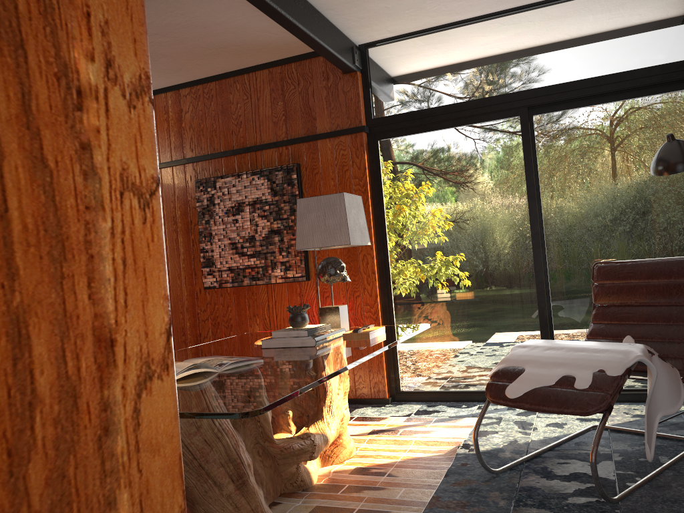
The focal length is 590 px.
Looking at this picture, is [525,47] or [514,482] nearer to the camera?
[514,482]

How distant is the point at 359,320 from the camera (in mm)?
4236

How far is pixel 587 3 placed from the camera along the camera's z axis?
3722 millimetres

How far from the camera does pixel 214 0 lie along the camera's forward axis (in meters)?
3.41

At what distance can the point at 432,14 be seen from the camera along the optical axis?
387cm

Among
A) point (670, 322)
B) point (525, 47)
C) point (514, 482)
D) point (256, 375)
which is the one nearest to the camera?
point (256, 375)

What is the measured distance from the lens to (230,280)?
4564 mm

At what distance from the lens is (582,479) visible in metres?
2.50

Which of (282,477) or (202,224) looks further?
(202,224)

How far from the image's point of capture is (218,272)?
4.60 meters

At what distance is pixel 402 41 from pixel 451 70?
0.42 metres

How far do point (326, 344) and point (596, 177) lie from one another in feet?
7.16

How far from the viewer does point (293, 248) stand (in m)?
4.35

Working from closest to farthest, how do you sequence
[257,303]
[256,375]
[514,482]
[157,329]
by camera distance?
1. [157,329]
2. [256,375]
3. [514,482]
4. [257,303]

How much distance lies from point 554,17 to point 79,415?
13.5 feet

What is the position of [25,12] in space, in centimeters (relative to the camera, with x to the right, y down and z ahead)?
(-18, -14, 34)

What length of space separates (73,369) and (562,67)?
13.1 ft

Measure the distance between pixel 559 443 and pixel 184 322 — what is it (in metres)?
3.03

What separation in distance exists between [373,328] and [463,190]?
5.02 feet

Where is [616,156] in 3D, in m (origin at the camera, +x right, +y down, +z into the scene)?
(1.72, -0.63, 3.71)

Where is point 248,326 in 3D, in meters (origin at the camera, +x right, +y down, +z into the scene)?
(-0.72, 0.54, 4.58)

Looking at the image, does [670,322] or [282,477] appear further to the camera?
[670,322]

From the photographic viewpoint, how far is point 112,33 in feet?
1.32
